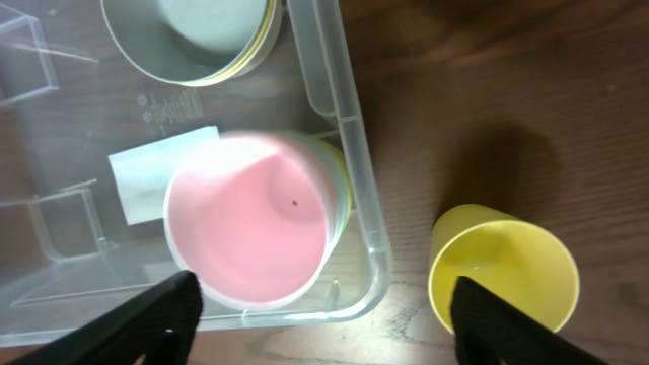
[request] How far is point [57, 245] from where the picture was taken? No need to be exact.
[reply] 36 centimetres
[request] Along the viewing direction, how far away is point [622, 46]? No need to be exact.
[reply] 22 centimetres
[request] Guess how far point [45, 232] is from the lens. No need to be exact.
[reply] 36 centimetres
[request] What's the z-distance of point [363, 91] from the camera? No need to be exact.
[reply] 26 centimetres
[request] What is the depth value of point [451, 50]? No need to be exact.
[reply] 24 centimetres
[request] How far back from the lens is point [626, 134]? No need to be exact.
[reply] 23 centimetres
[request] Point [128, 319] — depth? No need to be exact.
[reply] 7 centimetres
